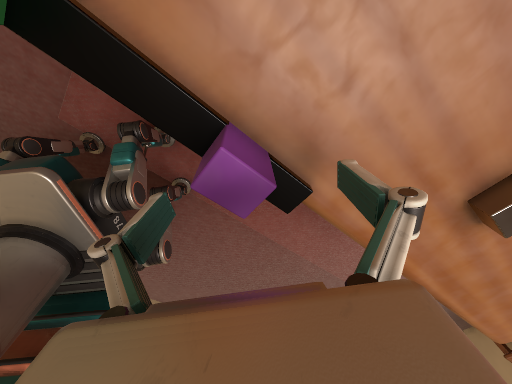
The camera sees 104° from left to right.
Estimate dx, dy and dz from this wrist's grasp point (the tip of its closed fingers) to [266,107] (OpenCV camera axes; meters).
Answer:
(0.013, -0.072, 0.005)

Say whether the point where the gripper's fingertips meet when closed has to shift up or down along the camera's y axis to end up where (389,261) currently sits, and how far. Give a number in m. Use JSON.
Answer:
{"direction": "down", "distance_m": 0.030}

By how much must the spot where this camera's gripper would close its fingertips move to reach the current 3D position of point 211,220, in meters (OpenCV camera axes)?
(-0.260, 0.171, 1.017)

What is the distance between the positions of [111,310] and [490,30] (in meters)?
0.290

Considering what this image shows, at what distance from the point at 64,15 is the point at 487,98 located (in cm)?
33.7

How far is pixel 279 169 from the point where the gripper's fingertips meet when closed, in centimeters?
4.1

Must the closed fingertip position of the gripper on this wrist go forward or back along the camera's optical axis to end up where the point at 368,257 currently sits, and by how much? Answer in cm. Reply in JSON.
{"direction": "back", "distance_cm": 9.6}

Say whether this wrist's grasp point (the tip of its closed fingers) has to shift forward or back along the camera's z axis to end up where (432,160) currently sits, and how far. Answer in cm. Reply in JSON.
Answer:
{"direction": "forward", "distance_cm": 4.2}

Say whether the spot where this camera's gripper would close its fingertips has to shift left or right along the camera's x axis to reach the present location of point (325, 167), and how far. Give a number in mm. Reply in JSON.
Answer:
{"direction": "right", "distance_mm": 78}

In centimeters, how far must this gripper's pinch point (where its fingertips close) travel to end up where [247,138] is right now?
4.7

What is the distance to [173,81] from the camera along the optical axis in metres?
0.153

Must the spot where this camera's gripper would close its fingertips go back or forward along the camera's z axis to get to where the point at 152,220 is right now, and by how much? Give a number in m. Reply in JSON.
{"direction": "back", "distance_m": 0.025}

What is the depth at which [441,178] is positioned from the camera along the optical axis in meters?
0.228

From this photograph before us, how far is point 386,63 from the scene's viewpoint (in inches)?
6.41

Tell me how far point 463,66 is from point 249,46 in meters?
0.178

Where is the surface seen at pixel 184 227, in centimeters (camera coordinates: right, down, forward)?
(-43.1, 21.4, 121.0)

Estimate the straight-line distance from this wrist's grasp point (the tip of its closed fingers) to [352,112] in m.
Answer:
0.116

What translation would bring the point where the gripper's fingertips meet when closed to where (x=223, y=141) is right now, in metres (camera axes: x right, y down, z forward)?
(-0.018, -0.032, -0.036)

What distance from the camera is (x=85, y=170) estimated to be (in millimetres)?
976

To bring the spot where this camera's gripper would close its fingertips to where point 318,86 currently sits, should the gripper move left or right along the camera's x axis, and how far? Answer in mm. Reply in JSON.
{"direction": "right", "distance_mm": 57}
